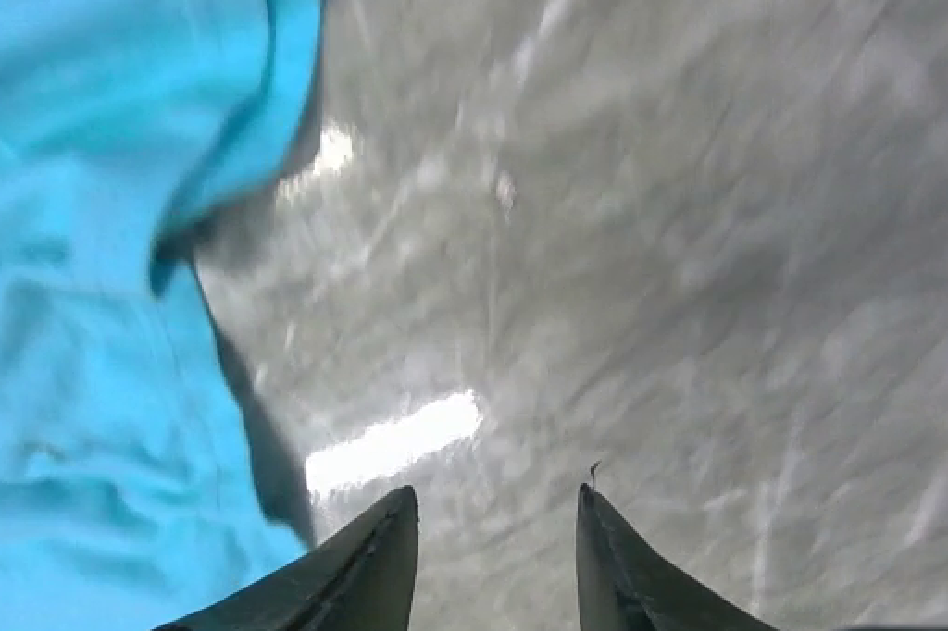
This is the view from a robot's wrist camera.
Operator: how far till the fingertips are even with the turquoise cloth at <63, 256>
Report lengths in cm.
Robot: 7.8 cm
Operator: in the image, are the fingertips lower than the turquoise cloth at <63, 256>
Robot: yes
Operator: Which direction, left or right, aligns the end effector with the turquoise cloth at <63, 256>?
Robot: left
